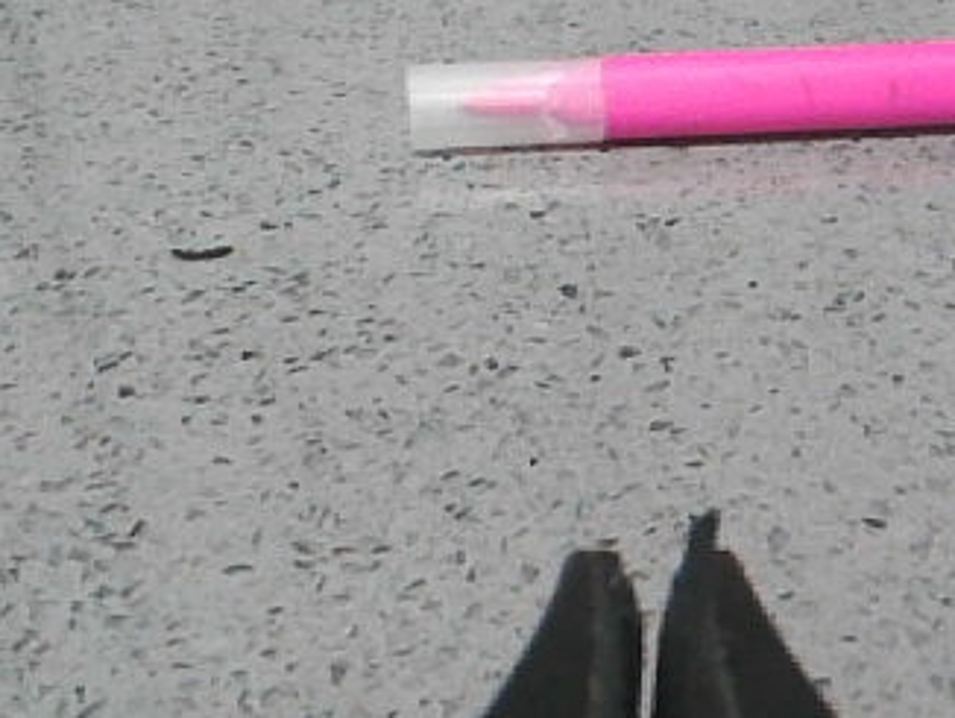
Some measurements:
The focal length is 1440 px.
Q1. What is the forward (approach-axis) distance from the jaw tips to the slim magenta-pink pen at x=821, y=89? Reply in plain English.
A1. About 15.8 cm, forward only.

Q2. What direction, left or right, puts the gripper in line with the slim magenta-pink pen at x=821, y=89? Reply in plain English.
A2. Confirmed: right.

